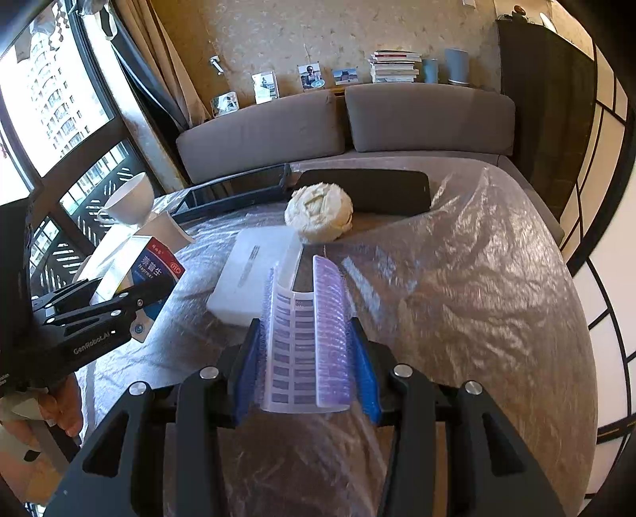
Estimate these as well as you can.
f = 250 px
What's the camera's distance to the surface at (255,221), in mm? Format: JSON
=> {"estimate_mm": 263}
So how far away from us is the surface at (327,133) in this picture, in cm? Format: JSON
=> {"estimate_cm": 103.7}
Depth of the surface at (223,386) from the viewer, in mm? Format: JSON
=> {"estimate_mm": 71}
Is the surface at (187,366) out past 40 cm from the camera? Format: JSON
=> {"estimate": false}
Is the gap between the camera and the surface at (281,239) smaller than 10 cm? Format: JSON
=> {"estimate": false}
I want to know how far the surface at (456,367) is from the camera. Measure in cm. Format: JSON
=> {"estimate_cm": 12.9}
